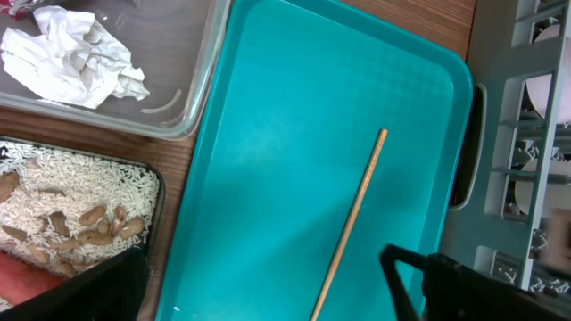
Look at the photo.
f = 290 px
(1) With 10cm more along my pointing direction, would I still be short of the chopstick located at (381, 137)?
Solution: Yes
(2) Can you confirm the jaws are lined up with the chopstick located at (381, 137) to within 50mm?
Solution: No
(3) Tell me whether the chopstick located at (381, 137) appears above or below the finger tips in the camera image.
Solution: Above
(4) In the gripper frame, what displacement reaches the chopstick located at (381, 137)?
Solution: 11.0cm to the right; 5.1cm down; 24.3cm forward
